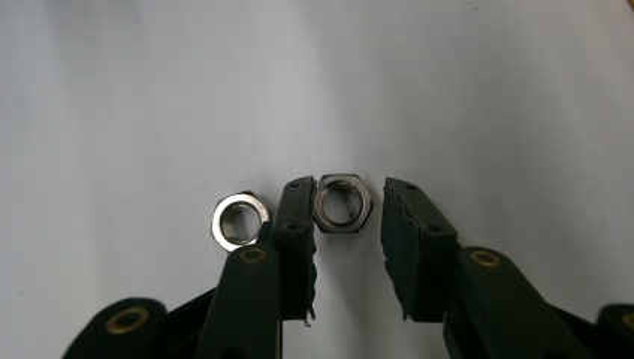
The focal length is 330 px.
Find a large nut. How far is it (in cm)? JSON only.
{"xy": [344, 183], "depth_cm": 10.9}
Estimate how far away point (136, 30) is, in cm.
14.5
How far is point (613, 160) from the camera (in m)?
0.12
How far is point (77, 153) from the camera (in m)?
0.14
